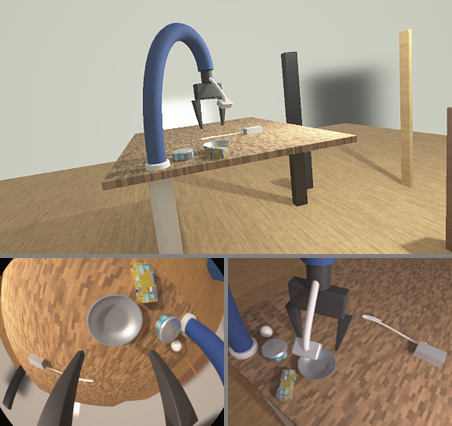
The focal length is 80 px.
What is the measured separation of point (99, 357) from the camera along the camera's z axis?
0.269 m

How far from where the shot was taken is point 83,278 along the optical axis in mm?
131

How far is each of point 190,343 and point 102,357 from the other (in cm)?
41.5

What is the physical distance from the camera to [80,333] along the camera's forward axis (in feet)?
0.695

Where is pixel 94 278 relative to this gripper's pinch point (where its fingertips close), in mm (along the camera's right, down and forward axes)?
(-46, -154, 15)

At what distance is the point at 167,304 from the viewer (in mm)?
169

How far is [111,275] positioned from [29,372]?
0.807 m

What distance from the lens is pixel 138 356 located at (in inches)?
10.85

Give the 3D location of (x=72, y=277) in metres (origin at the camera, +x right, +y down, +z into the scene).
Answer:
(-0.090, -0.146, 0.125)

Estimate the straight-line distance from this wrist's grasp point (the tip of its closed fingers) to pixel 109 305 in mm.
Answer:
111

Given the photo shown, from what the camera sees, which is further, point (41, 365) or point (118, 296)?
point (41, 365)

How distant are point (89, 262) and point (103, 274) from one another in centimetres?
4.9

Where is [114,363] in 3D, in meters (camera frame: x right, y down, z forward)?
(0.008, 0.080, 0.290)

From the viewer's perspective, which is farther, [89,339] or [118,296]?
[89,339]

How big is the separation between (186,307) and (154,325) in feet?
0.471

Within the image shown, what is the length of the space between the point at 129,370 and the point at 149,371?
0.114 meters

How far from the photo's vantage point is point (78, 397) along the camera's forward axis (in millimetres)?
584

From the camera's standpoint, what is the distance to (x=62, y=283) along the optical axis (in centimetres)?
12.9

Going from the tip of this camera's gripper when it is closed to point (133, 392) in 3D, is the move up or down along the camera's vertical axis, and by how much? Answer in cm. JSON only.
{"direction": "down", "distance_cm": 37.5}

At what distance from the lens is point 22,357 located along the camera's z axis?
0.898ft

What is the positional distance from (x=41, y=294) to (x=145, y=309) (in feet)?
0.934

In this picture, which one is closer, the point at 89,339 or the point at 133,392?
the point at 89,339

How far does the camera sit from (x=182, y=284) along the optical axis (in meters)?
0.728

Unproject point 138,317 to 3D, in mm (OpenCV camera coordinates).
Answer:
(60, -56, 170)

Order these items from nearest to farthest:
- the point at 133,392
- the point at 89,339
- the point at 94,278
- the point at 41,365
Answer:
1. the point at 94,278
2. the point at 89,339
3. the point at 41,365
4. the point at 133,392

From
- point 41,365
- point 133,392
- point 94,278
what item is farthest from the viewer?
point 133,392
